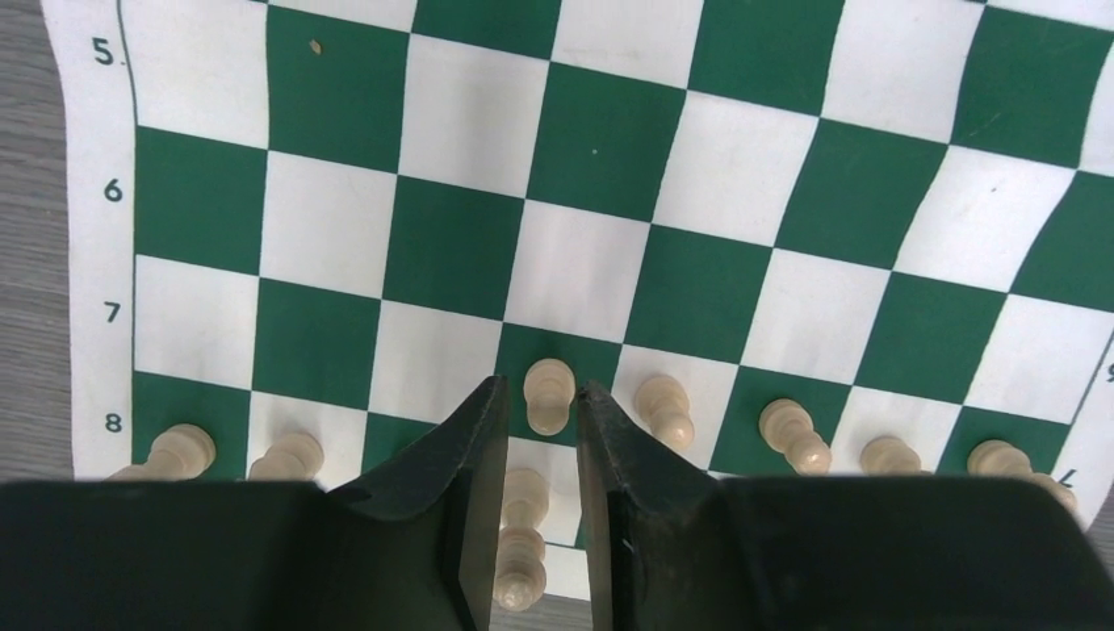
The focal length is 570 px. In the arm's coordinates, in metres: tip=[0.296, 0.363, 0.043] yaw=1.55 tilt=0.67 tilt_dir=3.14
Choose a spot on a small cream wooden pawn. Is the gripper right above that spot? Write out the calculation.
Small cream wooden pawn: pixel (791, 437)
Going straight down, the gripper lands at: (540, 369)
Offset right in the picture ≈ 0.073 m
Offset up in the picture ≈ -0.018 m
Picture right, in the arm's axes = (cos(yaw), sin(yaw)) = (cos(1.55), sin(1.55)) = (0.021, 1.000)
Picture up, in the arm's axes = (-sin(yaw), cos(yaw)) = (-1.000, 0.021)
Move = offset right × picture right + offset up × picture up = 0.073 × (0.021, 1.000) + (-0.018) × (-1.000, 0.021) = (0.020, 0.073) m
New position = tip + move = (0.296, 0.363) + (0.020, 0.073) = (0.316, 0.436) m
Distance to move = √(0.020² + 0.073²) = 0.076 m
Lined up (within 0.02 m)? 0.076 ≥ 0.02, so no
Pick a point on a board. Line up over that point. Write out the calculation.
Board: pixel (759, 197)
Going straight down, the gripper lands at: (540, 369)
Offset right in the picture ≈ 0.063 m
Offset up in the picture ≈ 0.049 m
Picture right, in the arm's axes = (cos(yaw), sin(yaw)) = (cos(1.55), sin(1.55)) = (0.021, 1.000)
Picture up, in the arm's axes = (-sin(yaw), cos(yaw)) = (-1.000, 0.021)
Move = offset right × picture right + offset up × picture up = 0.063 × (0.021, 1.000) + 0.049 × (-1.000, 0.021) = (-0.048, 0.064) m
New position = tip + move = (0.296, 0.363) + (-0.048, 0.064) = (0.248, 0.427) m
Distance to move = √((-0.048)² + 0.064²) = 0.080 m
Lined up before the move (within 0.02 m)? 0.080 ≥ 0.02, so no
